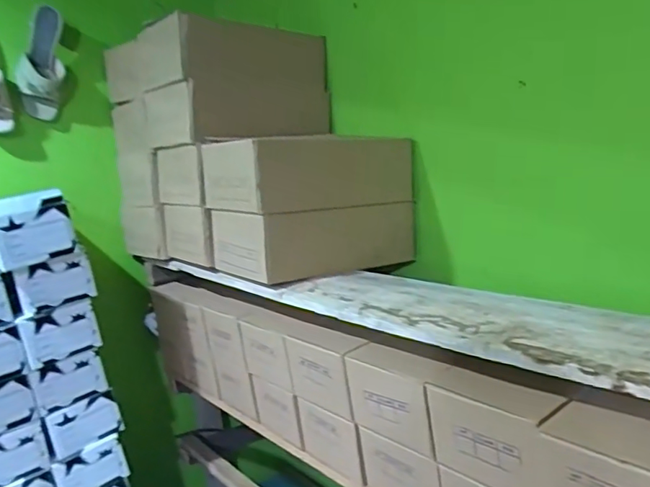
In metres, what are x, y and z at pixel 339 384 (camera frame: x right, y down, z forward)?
(0.020, 0.193, 0.751)

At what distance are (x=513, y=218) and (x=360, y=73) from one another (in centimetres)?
42.1

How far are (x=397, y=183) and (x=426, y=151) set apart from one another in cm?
7.8

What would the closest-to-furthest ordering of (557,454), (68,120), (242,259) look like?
(557,454) → (242,259) → (68,120)

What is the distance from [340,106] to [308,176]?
0.298 metres

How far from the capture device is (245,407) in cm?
100.8

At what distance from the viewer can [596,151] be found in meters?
0.789

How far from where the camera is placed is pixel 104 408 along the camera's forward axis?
1056 millimetres

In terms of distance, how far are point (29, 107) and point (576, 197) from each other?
106.0 centimetres

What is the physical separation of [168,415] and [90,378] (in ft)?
1.642

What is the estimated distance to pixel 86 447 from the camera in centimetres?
104.0

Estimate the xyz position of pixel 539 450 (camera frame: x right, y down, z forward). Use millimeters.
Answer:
(196, 189, 502)

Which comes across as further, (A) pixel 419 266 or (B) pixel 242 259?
(A) pixel 419 266

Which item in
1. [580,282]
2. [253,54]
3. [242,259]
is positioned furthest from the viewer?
[253,54]

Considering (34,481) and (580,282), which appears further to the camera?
(34,481)

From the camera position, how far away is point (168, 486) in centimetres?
145.6

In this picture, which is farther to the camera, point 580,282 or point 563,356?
point 580,282

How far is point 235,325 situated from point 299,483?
83.0 centimetres

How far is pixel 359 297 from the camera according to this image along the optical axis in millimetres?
768

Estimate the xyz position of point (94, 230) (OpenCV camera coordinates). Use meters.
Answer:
(-0.554, -0.030, 1.318)

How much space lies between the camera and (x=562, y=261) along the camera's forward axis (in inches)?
33.06

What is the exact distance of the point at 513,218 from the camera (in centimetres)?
88.6

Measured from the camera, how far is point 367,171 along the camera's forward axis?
0.979m
